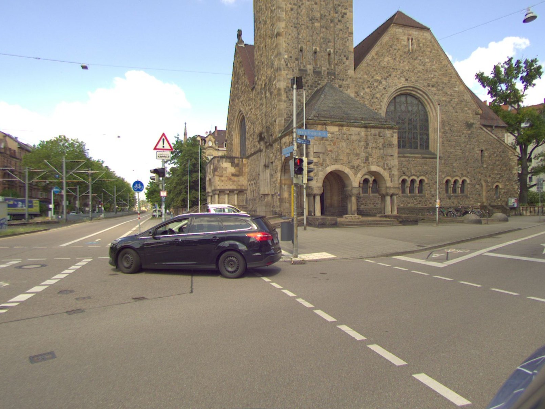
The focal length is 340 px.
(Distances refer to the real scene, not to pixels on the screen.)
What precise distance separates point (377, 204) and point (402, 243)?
1926 cm

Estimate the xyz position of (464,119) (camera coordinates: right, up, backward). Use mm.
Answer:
(19620, 8418, -35483)

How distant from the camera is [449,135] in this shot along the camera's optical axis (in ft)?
114

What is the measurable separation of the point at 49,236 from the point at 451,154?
3517cm

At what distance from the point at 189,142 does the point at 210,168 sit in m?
15.4

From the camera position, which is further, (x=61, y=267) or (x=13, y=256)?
(x=13, y=256)

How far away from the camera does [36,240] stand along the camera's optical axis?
16.4 meters

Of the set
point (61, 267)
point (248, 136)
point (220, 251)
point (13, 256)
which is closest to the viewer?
point (220, 251)

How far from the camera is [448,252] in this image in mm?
11624

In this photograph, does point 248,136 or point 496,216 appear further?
point 248,136

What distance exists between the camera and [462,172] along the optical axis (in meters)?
35.3

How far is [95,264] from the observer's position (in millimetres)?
9329

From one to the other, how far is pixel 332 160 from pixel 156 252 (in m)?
16.5

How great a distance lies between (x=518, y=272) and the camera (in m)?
8.02

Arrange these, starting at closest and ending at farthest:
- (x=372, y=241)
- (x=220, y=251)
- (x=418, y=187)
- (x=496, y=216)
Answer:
(x=220, y=251) → (x=372, y=241) → (x=496, y=216) → (x=418, y=187)

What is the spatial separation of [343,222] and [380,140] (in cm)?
655

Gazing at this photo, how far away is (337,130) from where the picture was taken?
22665 millimetres

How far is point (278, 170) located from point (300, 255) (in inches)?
649

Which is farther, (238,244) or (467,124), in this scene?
(467,124)

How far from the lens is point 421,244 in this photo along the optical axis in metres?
13.0

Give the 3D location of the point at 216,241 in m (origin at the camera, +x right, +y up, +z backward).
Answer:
(-1.28, -0.81, -7.67)

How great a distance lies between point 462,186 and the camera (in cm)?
3544

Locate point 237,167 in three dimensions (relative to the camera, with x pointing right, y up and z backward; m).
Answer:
(-3.82, 3.83, -36.58)
